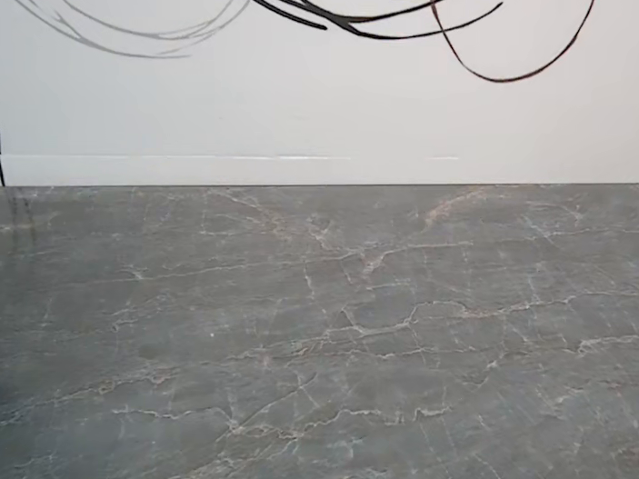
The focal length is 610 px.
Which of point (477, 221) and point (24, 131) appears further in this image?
point (24, 131)

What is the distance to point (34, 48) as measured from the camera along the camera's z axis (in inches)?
20.55

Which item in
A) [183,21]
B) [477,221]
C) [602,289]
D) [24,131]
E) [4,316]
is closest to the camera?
[602,289]

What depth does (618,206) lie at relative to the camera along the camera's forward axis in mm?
412

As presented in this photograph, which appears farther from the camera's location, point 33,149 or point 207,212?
point 33,149

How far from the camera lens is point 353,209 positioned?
0.44 metres

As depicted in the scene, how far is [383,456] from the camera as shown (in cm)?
25.7

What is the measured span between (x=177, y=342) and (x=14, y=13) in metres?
0.30

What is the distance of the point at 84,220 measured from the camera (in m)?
0.46

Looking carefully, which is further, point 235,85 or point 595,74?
point 235,85

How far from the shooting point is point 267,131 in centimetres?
51.7

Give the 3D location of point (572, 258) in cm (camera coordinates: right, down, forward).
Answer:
(16.1, 1.1, 36.3)

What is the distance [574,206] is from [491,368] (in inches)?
7.12

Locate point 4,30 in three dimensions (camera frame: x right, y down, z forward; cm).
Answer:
(-22.1, -14.1, 52.0)

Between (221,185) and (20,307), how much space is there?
15.9 cm

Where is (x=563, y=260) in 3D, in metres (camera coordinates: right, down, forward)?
(0.155, 0.012, 0.364)

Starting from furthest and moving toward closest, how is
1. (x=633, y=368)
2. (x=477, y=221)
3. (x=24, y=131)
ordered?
(x=24, y=131) → (x=477, y=221) → (x=633, y=368)

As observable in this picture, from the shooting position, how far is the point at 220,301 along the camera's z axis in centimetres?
36.6

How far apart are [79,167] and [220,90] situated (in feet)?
0.44

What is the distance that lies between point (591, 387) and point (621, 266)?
0.358 ft

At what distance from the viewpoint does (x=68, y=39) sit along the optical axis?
1.689 feet

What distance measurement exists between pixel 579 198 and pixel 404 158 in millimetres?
148

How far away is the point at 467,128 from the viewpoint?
487 millimetres
